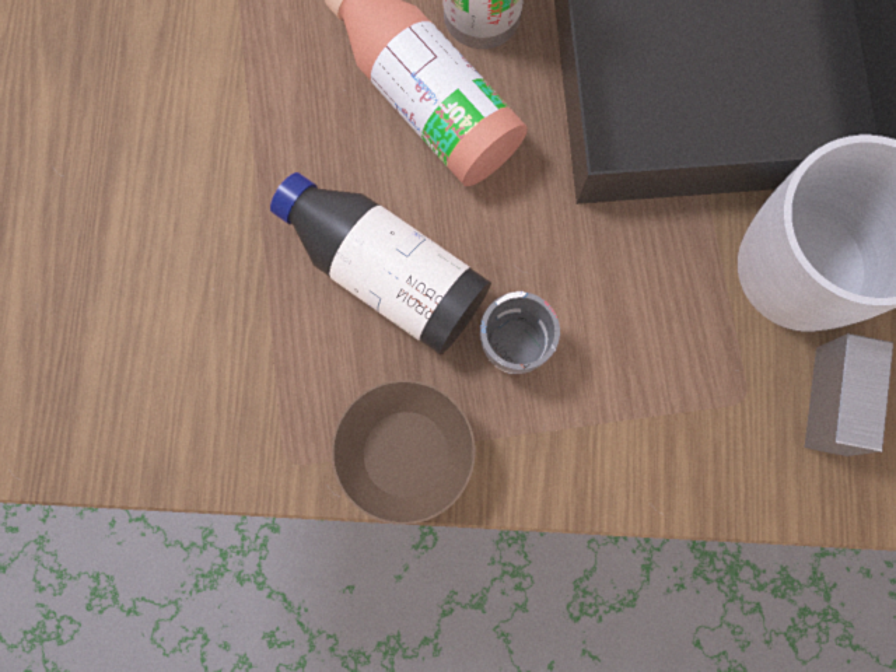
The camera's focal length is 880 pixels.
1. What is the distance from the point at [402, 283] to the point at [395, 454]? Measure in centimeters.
~10.4 centimeters
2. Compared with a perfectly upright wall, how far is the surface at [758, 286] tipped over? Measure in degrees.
~5 degrees
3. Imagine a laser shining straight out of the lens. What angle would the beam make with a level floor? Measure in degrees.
~79 degrees
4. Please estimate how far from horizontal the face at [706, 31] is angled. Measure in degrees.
~0 degrees
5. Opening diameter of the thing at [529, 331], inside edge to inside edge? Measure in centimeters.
~3.9 centimeters
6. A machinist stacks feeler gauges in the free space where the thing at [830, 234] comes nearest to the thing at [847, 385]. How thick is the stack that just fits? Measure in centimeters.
~0.6 centimeters
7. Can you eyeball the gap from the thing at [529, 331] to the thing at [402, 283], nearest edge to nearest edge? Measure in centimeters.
~0.9 centimeters
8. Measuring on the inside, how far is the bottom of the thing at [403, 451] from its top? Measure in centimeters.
~3.0 centimeters
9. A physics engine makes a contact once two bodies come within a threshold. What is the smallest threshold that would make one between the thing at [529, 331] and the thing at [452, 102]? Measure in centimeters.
~8.1 centimeters
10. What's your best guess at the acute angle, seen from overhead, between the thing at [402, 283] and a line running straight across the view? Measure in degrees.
~36 degrees
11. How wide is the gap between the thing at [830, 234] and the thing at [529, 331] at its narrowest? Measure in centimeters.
~12.1 centimeters
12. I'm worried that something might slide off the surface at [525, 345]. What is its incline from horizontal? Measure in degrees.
~0 degrees
